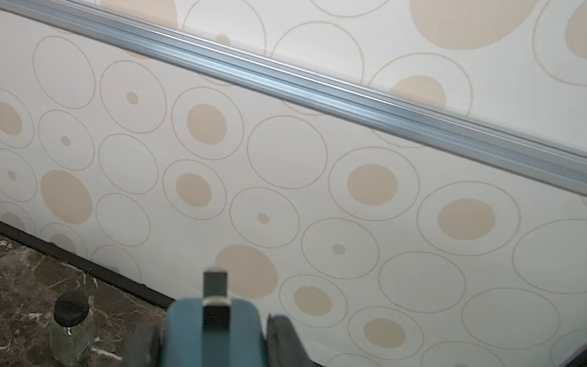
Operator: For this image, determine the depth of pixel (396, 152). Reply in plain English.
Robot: From the lens, pixel (396, 152) is about 18.2 inches away.
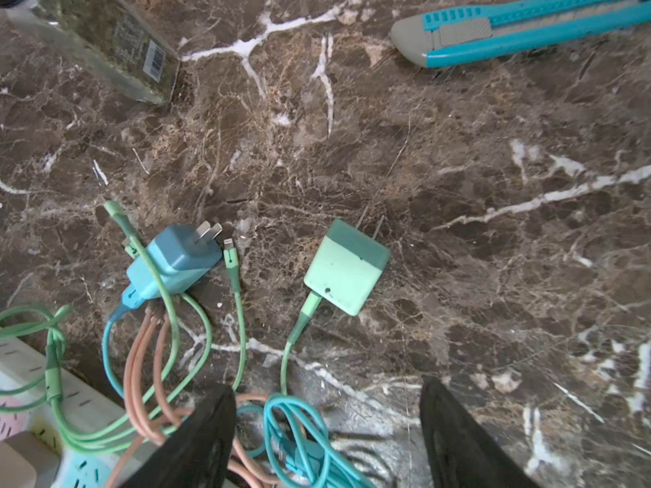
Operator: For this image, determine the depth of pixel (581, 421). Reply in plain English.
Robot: From the lens, pixel (581, 421) is about 6.3 inches away.
